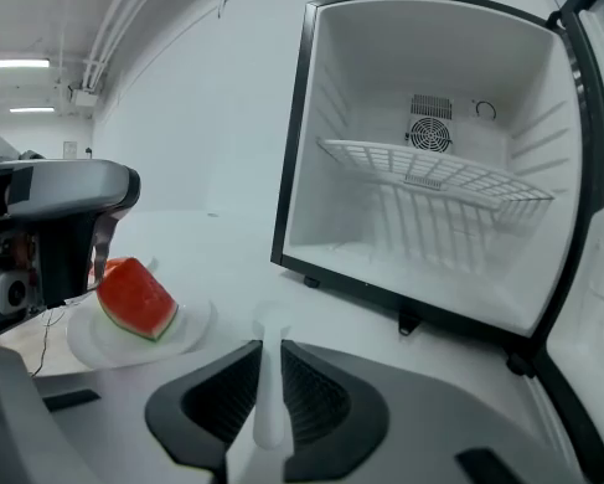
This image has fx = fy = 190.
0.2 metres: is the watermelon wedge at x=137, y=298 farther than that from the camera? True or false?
False.
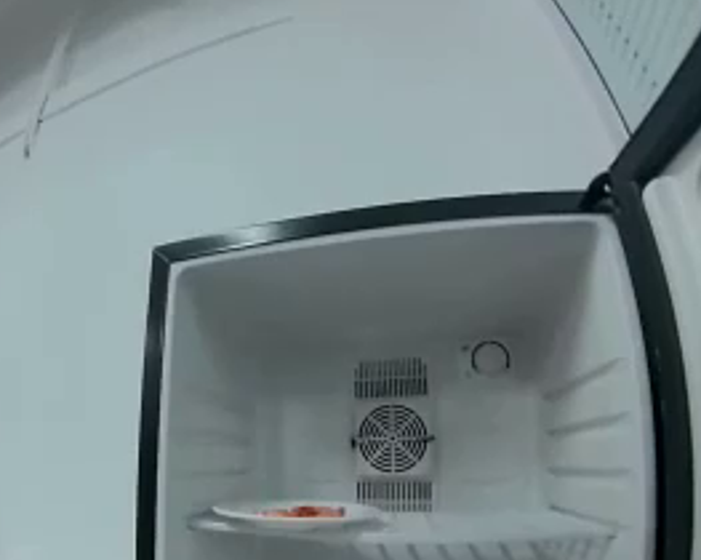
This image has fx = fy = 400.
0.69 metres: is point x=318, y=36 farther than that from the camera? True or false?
True.
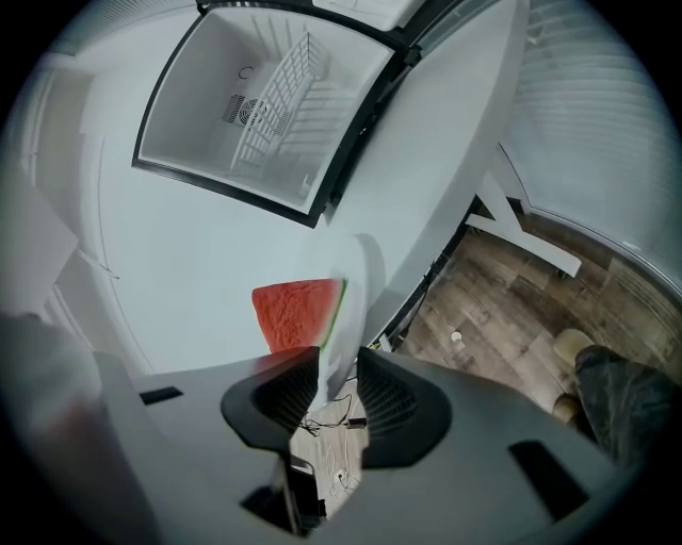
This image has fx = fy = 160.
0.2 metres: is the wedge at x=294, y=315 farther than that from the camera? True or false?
False.
